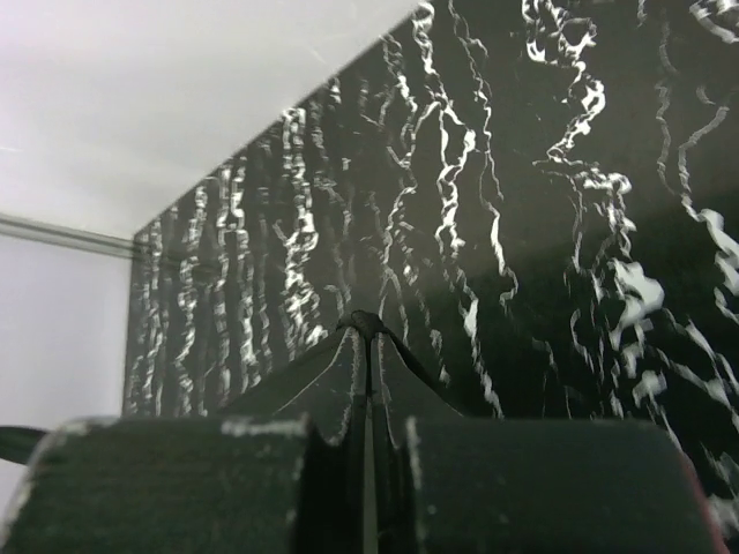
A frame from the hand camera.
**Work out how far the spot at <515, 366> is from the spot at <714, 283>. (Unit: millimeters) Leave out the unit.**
139

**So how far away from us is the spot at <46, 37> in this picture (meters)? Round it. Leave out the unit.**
0.46

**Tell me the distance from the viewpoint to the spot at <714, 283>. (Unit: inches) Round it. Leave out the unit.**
11

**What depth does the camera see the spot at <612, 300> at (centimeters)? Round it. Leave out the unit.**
31

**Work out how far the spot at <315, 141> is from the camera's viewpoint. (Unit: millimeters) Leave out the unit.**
563

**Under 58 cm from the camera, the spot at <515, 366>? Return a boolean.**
True

